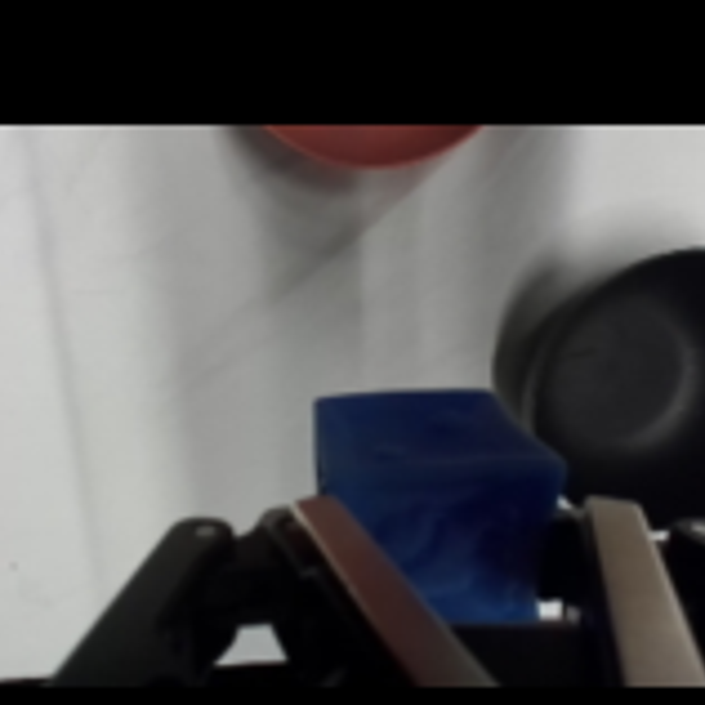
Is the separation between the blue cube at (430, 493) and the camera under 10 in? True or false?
True
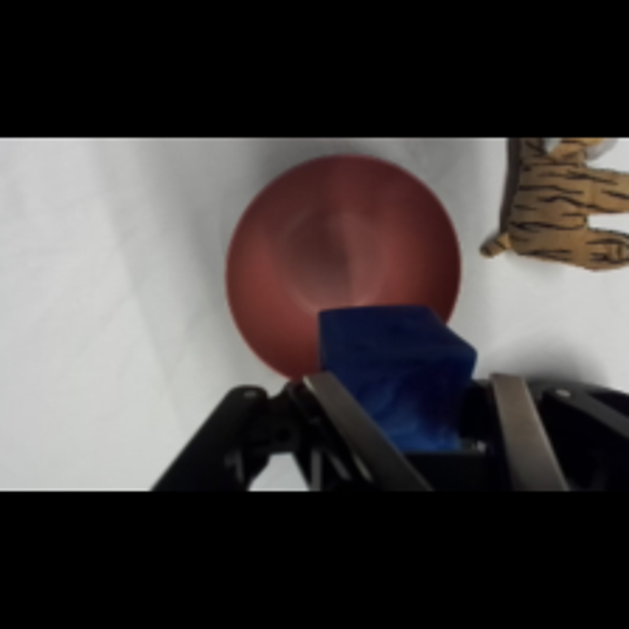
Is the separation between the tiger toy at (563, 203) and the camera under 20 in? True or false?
True
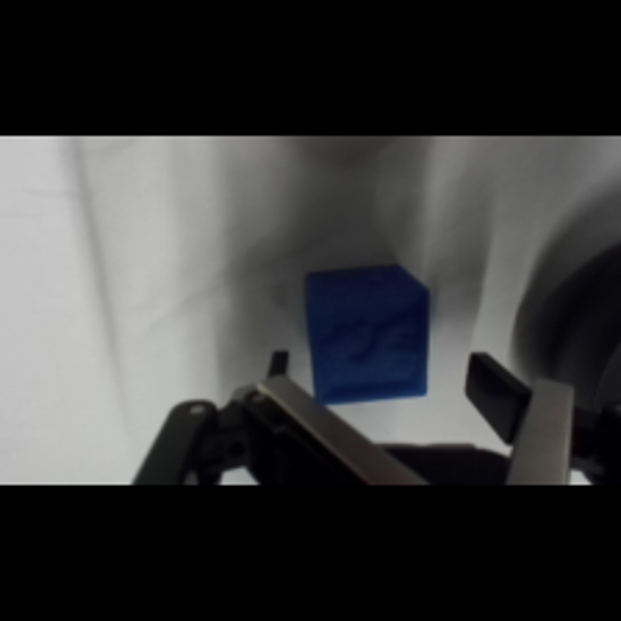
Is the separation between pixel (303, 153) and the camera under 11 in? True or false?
True
